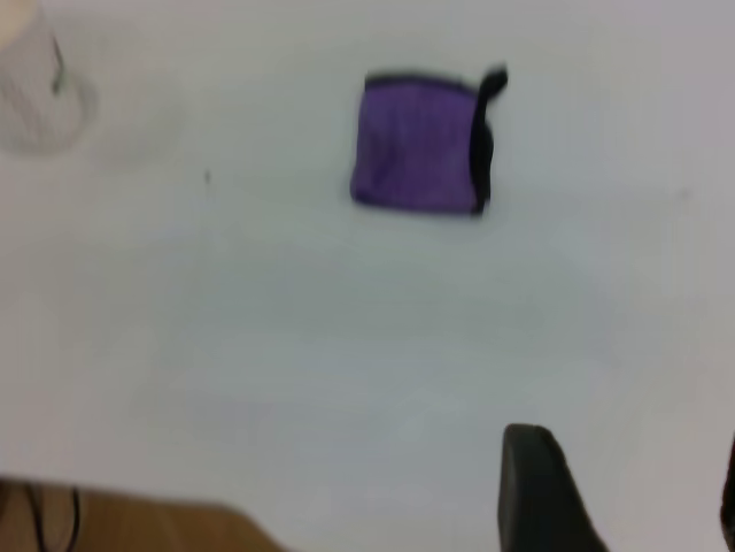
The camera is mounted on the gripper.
1. How much deeper does point x=105, y=137 sit in the image than point x=594, y=353 (centimeters)?
~9.3 centimeters.
2. Give me the depth of point x=61, y=168. (Unit: centimeters)
~57.1 centimeters.
3. Point x=61, y=168 from point x=28, y=455, distance (centimeters)?
~23.2 centimeters.
4. At what distance from the camera does point x=28, y=455 appear (centimeters)?
~47.3 centimeters.
5. Pick the nearer of point x=372, y=373 and point x=644, y=43.
Point x=372, y=373.
6. Range to point x=294, y=407 (centimeters)?
~48.0 centimeters.
